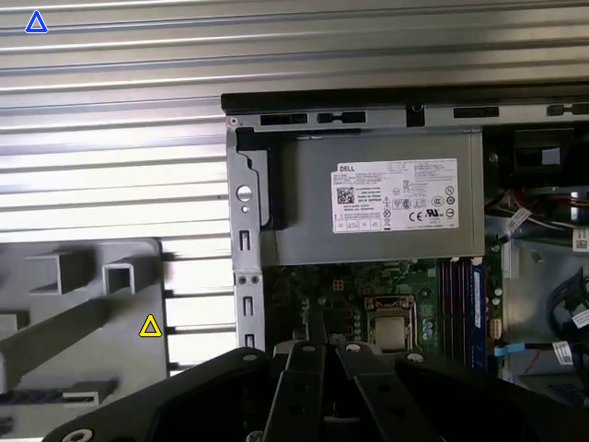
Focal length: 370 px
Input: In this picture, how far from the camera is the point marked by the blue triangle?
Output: approx. 36.5 cm
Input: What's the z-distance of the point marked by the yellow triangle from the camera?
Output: approx. 38.0 cm
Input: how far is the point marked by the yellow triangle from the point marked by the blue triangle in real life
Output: approx. 33.1 cm
